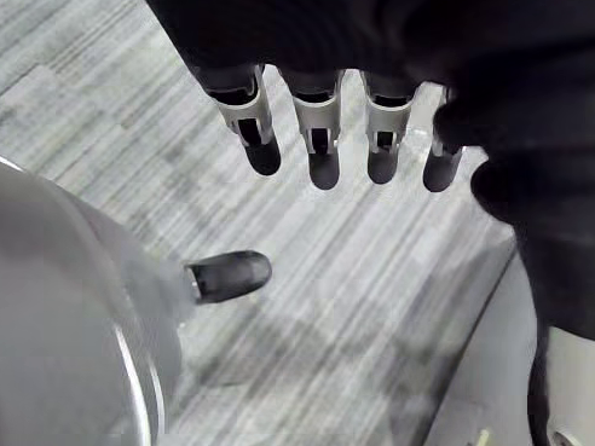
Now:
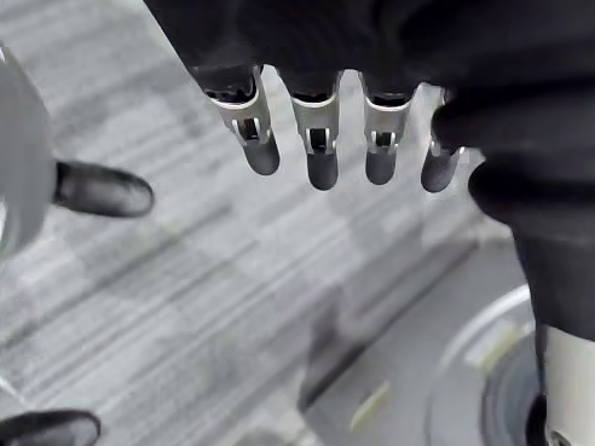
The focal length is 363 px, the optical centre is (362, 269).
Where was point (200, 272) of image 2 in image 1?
[257, 374]
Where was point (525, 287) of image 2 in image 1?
hidden
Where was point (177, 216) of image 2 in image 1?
[220, 329]
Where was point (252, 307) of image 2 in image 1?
[318, 391]
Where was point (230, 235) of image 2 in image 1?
[274, 327]
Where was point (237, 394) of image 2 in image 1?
out of view
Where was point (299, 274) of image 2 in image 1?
[352, 342]
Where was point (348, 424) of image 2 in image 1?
out of view
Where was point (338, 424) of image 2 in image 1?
out of view
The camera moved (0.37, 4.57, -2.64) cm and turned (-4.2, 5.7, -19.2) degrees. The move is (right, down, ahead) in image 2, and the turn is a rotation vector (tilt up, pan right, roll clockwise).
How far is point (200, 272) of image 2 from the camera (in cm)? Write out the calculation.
Same point in image 1: (257, 374)
Lens distortion: small
Without the rotation = (257, 374) rotated by (4.2, -5.7, 19.2) degrees = (194, 303)
Disparity in y = 303 - 272 = 31 px
Pixels from centre = 303 - 269 = 34 px
Depth = (focal length * move down - pixels from centre * move ahead) / disparity = (363 * 4.57 - 34 * (-2.64)) / 31 = (1658.91 - (-89.76)) / 31 = 1748.67 / 31 = 56.4 cm
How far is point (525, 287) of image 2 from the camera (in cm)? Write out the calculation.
Same point in image 1: hidden, so can't triangulate
Depth ≈ 58.1 cm
